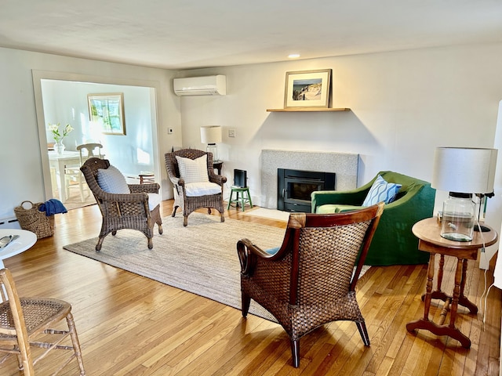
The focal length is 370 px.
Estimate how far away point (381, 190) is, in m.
3.490
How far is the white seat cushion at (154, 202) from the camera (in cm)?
426.0
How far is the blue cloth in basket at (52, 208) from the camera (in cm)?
447.3
